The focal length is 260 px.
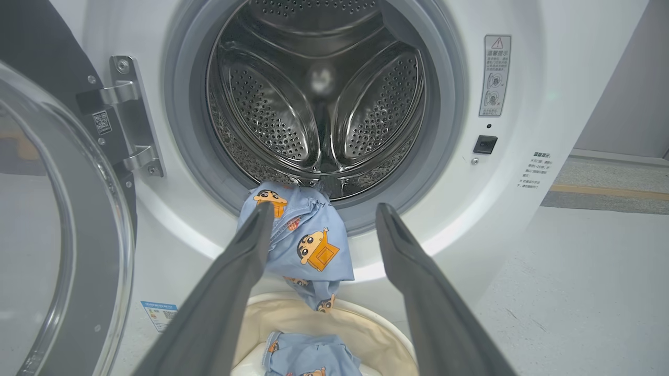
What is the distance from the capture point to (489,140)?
297mm

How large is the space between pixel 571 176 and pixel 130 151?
5.229ft

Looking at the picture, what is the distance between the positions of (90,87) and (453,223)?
0.430 metres

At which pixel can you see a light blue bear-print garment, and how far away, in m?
(303, 250), 0.341 m

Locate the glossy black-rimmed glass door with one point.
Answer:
[58, 209]

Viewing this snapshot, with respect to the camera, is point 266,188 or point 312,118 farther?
point 312,118

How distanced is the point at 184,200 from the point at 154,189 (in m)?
0.038

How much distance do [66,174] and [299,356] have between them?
1.163ft

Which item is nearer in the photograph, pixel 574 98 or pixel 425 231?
pixel 574 98

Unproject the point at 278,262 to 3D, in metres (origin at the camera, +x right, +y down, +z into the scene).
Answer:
(-0.071, 0.105, 0.342)

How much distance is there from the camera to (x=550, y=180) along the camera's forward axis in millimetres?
306

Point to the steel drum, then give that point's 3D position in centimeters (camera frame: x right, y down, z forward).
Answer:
[319,105], at (-3.1, -18.8, 62.0)

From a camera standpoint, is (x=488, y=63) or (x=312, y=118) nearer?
(x=488, y=63)

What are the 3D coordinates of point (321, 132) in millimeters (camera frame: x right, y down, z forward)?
(-28, -130, 660)

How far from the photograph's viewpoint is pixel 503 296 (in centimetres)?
68.8

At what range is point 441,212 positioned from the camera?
0.352 m

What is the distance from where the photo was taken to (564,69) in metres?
0.240

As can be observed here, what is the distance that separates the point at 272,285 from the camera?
0.396 meters

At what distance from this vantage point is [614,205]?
111.4cm

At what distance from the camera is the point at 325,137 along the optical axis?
0.666 metres
